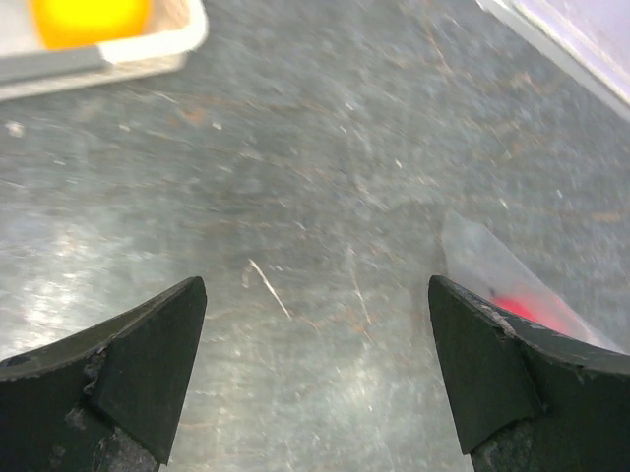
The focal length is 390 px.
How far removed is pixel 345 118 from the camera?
38.2cm

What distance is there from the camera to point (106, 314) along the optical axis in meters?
0.302

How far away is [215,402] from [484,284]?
13.13 inches

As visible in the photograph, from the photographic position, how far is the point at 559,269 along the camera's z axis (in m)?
0.526

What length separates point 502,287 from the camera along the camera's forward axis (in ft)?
1.580

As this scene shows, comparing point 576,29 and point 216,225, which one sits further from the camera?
point 576,29

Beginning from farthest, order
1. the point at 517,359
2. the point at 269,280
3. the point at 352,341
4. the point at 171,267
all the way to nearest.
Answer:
the point at 352,341, the point at 269,280, the point at 171,267, the point at 517,359

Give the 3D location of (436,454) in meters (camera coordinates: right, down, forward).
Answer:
(0.135, 0.257, 0.446)

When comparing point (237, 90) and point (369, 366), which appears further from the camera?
point (369, 366)

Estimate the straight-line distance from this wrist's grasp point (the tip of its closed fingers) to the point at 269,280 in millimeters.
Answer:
213

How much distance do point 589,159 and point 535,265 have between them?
0.600 ft

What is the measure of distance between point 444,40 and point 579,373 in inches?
17.78

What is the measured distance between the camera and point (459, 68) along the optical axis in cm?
44.2

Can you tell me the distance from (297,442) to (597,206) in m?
0.526

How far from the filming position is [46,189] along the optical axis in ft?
0.928

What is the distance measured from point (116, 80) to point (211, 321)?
0.211m

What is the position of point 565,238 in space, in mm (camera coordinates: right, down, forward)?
(340, 4, 529)

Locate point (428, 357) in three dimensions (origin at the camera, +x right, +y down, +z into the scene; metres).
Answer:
(0.123, 0.139, 0.436)

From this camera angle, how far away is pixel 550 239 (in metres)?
0.516

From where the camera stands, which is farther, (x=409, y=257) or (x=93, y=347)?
(x=409, y=257)

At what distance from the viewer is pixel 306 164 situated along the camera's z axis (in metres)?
0.367

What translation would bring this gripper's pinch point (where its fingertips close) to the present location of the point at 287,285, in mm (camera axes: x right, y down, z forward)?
(-29, 28, 214)

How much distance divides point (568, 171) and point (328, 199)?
1.220 feet

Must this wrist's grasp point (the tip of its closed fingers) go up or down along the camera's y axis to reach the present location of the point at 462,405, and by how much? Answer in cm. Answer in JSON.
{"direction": "down", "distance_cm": 3.2}

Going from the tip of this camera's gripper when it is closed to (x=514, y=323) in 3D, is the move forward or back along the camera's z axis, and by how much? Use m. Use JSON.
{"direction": "back", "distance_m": 0.052}

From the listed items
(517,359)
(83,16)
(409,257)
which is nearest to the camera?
(517,359)

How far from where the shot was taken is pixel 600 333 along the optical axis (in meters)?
0.572
